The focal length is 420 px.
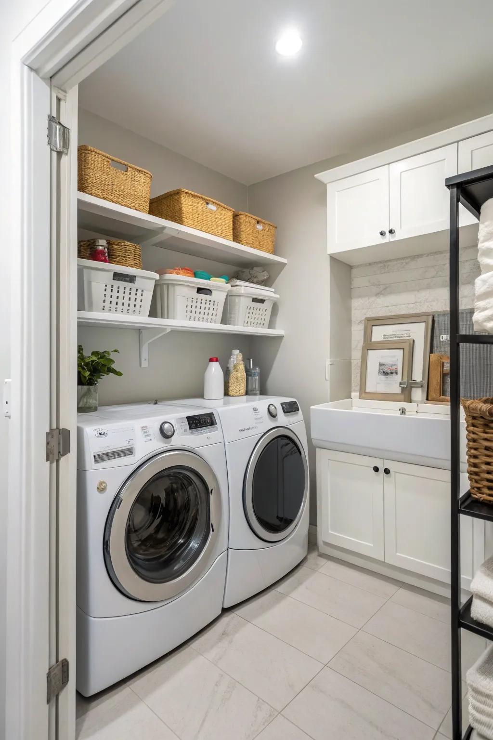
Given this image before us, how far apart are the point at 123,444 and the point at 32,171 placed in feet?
3.05

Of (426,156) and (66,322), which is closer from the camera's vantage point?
(66,322)

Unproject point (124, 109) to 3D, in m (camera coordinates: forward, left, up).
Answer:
(2.20, 0.63, 1.35)

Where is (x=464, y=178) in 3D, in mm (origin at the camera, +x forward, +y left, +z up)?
(1305, -672, 590)

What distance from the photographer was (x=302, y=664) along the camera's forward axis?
5.55 feet

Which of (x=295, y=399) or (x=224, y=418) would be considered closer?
(x=224, y=418)

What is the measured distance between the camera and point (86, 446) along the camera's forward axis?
1.48m

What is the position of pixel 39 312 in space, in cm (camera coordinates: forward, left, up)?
(123, 60, 17)

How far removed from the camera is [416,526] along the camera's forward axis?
218 cm

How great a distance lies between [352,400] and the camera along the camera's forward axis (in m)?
2.78

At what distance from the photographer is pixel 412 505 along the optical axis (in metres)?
2.19

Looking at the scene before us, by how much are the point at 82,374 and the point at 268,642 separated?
1.40 metres

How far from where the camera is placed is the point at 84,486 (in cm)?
146

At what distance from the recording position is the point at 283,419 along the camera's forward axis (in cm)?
233

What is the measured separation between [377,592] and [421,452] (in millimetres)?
782

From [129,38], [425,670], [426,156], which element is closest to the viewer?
[129,38]

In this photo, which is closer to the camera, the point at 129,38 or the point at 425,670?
the point at 129,38

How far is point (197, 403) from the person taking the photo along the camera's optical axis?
229cm

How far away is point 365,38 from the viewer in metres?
1.75

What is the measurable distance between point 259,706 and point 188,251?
2.28 meters

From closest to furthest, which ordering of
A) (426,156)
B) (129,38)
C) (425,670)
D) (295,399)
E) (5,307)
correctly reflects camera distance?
(129,38) → (5,307) → (425,670) → (426,156) → (295,399)

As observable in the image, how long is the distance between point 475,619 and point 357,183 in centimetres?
217

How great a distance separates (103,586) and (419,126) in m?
2.72
